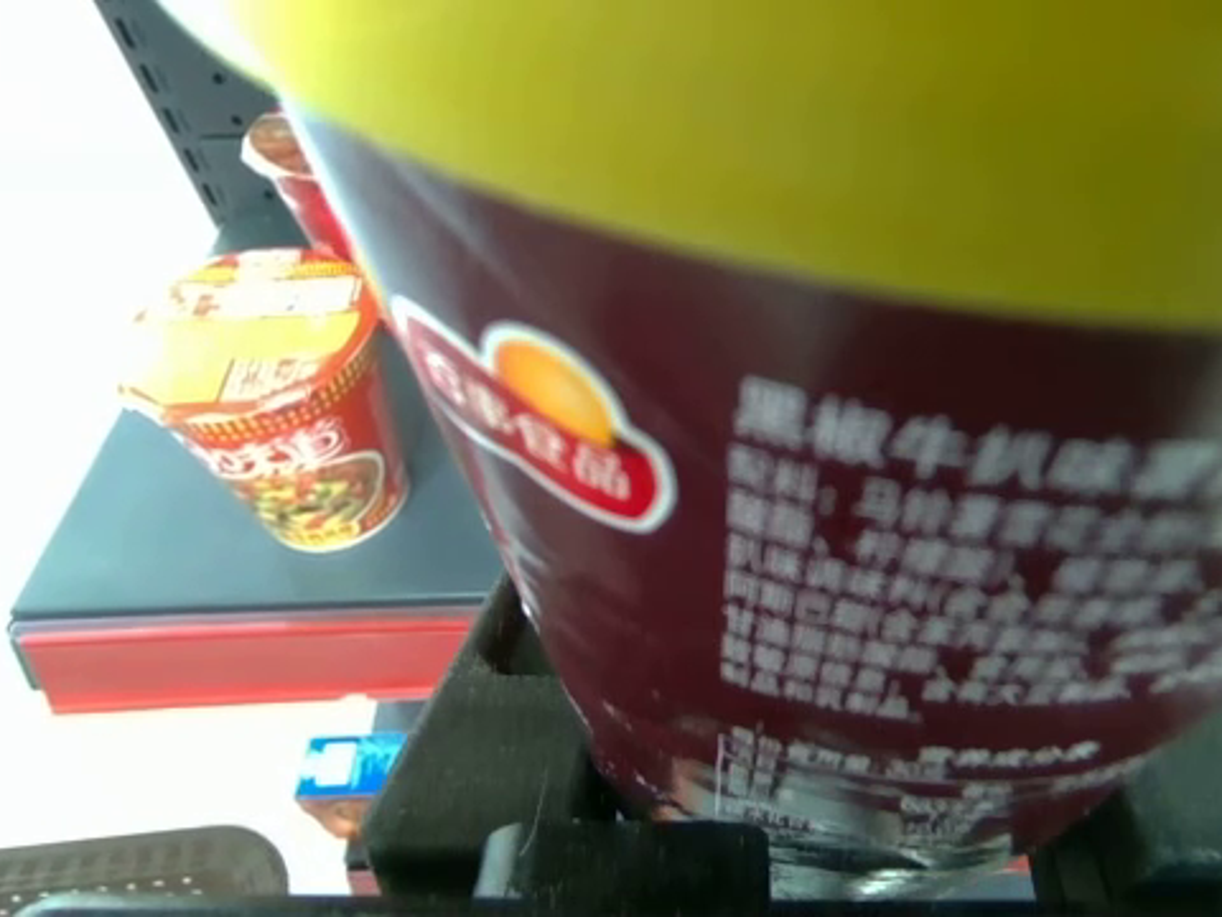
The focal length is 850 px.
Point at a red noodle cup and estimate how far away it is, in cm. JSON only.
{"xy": [255, 373], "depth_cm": 28.8}
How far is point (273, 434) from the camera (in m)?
0.29
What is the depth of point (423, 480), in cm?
38.5
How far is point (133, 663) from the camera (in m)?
0.34
